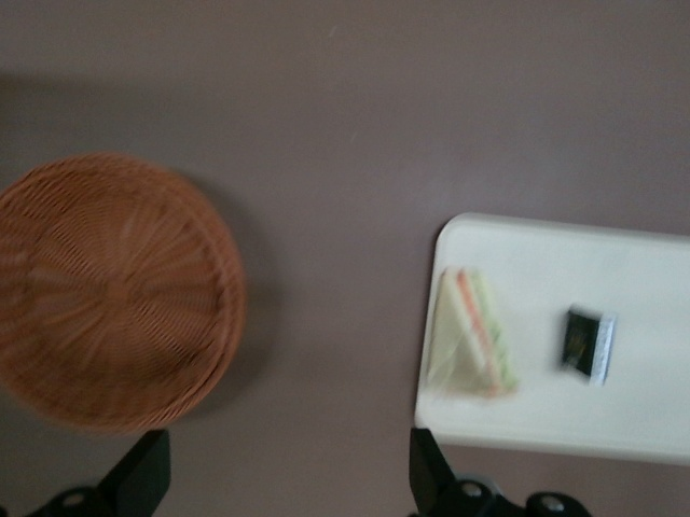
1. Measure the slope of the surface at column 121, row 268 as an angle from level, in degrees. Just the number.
2
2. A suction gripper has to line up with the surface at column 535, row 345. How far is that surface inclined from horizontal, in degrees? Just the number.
0
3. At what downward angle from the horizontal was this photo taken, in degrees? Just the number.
87
